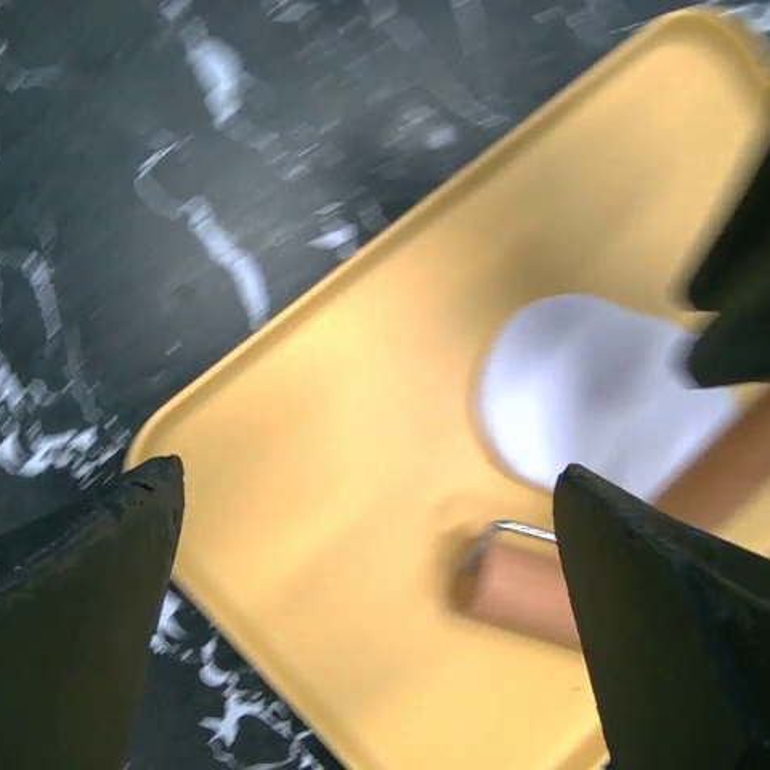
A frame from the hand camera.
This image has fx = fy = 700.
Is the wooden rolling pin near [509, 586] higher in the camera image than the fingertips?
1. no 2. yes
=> 1. no
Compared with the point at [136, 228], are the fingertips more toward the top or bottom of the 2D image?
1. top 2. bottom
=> 2. bottom
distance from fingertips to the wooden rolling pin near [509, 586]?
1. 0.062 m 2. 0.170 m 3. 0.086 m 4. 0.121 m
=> 4. 0.121 m
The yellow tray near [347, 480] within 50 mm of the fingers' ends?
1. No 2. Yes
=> 1. No
